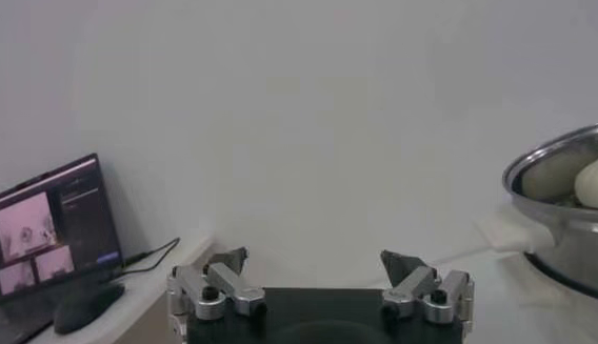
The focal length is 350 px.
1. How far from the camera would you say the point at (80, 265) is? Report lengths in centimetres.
I'd estimate 75.0cm.
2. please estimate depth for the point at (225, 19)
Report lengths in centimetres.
67.0cm or so.
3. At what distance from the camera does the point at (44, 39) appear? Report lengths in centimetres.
Depth: 74.0cm.
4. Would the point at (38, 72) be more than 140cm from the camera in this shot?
no
